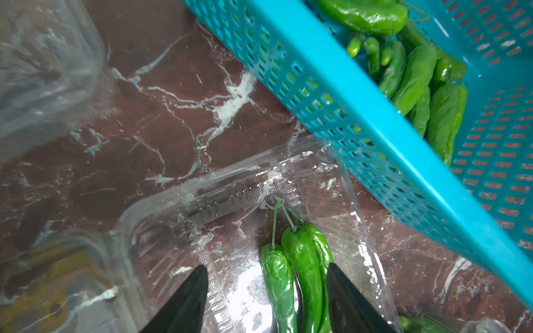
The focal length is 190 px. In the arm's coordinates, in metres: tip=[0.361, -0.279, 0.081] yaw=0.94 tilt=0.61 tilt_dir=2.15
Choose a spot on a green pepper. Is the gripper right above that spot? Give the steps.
Green pepper: at (448, 101)
Spot straight below the gripper: (247, 238)
Error right in the picture: about 0.169 m
Error up in the picture: about 0.108 m
Picture right, in the arm's axes = (cos(yaw), sin(yaw)) = (cos(0.94), sin(0.94)) = (0.590, 0.808)
Picture up, in the arm's axes = (-sin(yaw), cos(yaw)) = (-0.808, 0.590)
Move = error right * picture right + error up * picture up = 0.169 * (0.590, 0.808) + 0.108 * (-0.808, 0.590) = (0.012, 0.200) m
New position = tip + move = (0.361, -0.279) + (0.012, 0.200) = (0.373, -0.079) m
Distance to move = sqrt(0.012^2 + 0.200^2) = 0.200 m
Lined up (within 0.02 m)? 0.200 >= 0.02, so no
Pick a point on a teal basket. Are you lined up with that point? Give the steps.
Teal basket: at (470, 209)
Spot straight below the gripper: (247, 238)
Error right in the picture: about 0.072 m
Error up in the picture: about 0.030 m
Picture right, in the arm's axes = (cos(yaw), sin(yaw)) = (cos(0.94), sin(0.94)) = (0.590, 0.808)
Picture up, in the arm's axes = (-sin(yaw), cos(yaw)) = (-0.808, 0.590)
Move = error right * picture right + error up * picture up = 0.072 * (0.590, 0.808) + 0.030 * (-0.808, 0.590) = (0.018, 0.076) m
New position = tip + move = (0.361, -0.279) + (0.018, 0.076) = (0.379, -0.203) m
Distance to move = sqrt(0.018^2 + 0.076^2) = 0.078 m
Lined up (within 0.02 m)? 0.078 >= 0.02, so no
